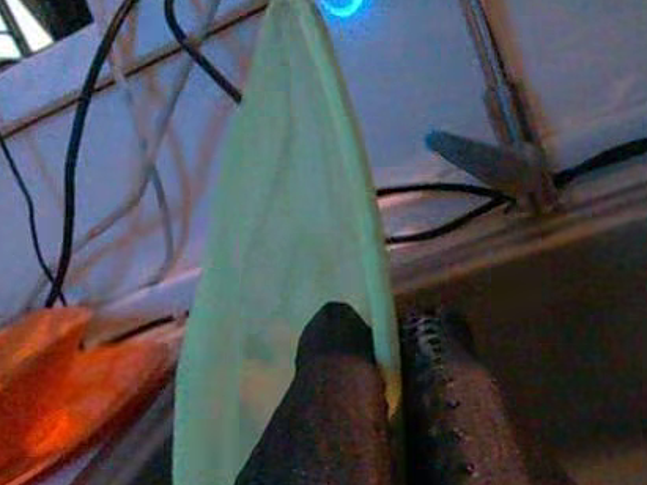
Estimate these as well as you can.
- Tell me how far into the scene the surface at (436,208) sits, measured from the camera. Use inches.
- It's 18.2 in away.
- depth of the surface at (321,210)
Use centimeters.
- It's 12.8 cm away.
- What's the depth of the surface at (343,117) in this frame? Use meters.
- It's 0.100 m away.
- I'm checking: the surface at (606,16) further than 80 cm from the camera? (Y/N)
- N
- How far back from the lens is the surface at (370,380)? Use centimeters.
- Looks like 7.2 cm.
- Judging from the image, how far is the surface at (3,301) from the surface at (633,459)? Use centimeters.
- It comes to 53.2 cm.
